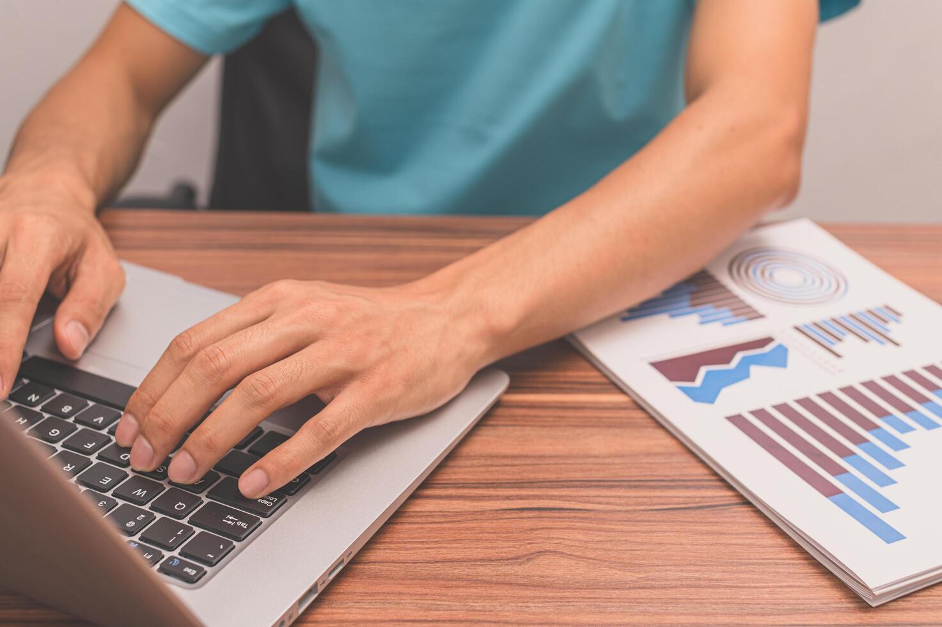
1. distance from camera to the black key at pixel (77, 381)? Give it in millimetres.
578 mm.
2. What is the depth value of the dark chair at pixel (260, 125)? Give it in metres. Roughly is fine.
1.00 m.
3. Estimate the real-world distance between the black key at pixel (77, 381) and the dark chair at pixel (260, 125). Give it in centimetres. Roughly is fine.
46 cm.
